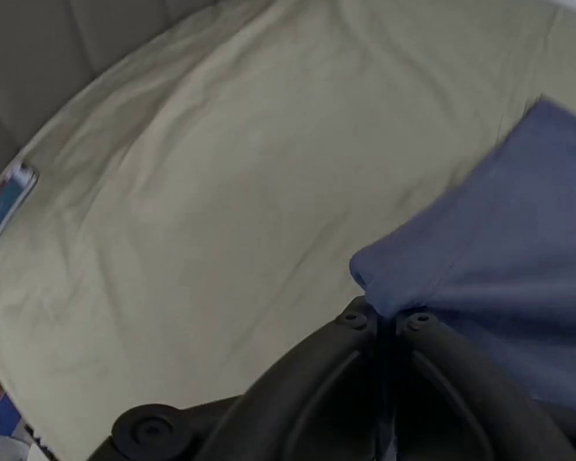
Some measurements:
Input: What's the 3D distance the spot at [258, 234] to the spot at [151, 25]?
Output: 44.3 cm
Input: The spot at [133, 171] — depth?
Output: 33.2 cm
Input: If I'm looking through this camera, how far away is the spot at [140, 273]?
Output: 27.5 cm
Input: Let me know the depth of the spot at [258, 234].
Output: 28.3 cm
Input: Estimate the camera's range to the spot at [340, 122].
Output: 33.7 cm
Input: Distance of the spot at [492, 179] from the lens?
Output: 27.3 cm
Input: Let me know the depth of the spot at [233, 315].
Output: 25.0 cm
